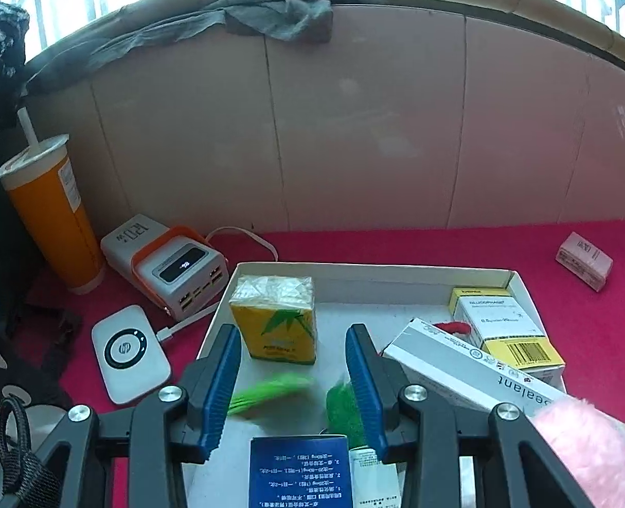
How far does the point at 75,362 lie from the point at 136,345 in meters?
0.076

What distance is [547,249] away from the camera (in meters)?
0.311

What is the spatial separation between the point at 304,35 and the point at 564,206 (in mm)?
398

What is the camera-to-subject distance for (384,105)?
10.76 inches

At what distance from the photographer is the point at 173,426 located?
6.7 centimetres

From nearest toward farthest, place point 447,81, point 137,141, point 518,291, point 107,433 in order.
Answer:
point 107,433 < point 518,291 < point 447,81 < point 137,141

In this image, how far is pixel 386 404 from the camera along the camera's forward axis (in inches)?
2.90

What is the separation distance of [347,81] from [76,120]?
298 millimetres

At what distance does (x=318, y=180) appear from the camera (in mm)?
323

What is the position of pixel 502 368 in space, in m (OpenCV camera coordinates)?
(0.104, 0.062, 0.141)

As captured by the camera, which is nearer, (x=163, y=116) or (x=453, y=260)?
(x=163, y=116)

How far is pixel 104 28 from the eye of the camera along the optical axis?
0.689ft

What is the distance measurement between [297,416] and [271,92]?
0.887 feet

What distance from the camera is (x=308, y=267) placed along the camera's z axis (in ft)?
0.847

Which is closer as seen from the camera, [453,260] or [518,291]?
[518,291]

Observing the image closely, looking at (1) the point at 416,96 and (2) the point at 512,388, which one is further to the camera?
(1) the point at 416,96

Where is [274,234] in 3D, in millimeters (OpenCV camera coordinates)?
(-43, -22, 358)

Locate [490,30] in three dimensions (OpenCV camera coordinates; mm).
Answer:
(180, -217, 216)

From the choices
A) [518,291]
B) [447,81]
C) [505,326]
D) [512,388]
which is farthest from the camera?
[447,81]

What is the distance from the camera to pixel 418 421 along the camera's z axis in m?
0.069

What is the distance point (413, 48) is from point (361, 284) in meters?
0.222

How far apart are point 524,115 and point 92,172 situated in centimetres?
50.4

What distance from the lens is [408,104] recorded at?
27.2 centimetres
